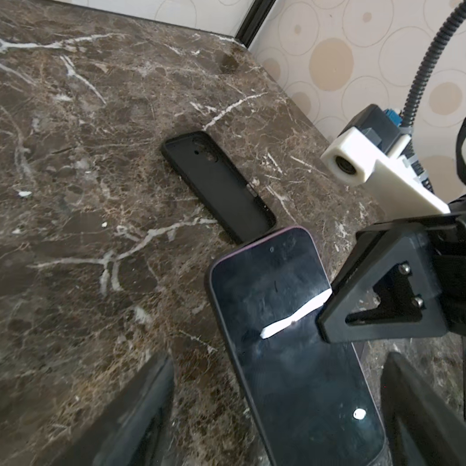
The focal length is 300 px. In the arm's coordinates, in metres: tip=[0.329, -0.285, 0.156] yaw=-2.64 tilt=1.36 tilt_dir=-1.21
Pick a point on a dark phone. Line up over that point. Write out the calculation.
Dark phone: at (302, 381)
Spot straight below the gripper: (131, 462)
Gap right in the image ≈ 0.067 m
Gap up in the image ≈ 0.031 m
Image right, in the arm's axes = (cos(yaw), sin(yaw)) = (cos(-2.64), sin(-2.64)) = (-0.877, -0.481)
Image up, in the arm's axes = (-sin(yaw), cos(yaw)) = (0.481, -0.877)
Move = gap right * image right + gap up * image up = 0.067 * (-0.877, -0.481) + 0.031 * (0.481, -0.877) = (-0.044, -0.059) m
New position = tip + move = (0.329, -0.285) + (-0.044, -0.059) = (0.285, -0.344) m
Length of the move = sqrt((-0.044)^2 + (-0.059)^2) = 0.074 m
Lined up already (within 0.02 m)? 0.074 >= 0.02, so no
